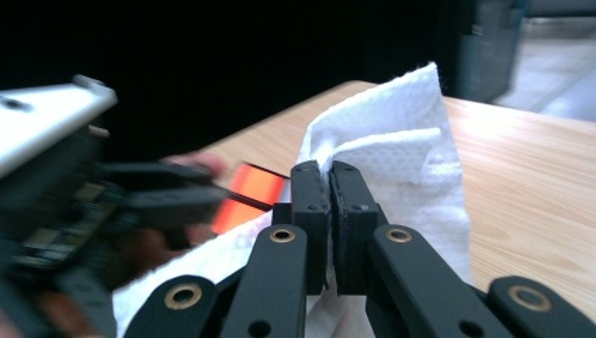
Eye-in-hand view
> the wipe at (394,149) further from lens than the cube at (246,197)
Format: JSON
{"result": false}
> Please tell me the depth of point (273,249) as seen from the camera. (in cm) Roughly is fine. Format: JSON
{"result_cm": 6}
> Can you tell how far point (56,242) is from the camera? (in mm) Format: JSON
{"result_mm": 132}
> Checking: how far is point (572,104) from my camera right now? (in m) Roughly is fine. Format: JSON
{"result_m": 1.61}
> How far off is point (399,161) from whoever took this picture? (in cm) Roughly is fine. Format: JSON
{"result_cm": 11}
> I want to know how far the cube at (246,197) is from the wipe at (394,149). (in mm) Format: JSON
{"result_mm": 84}
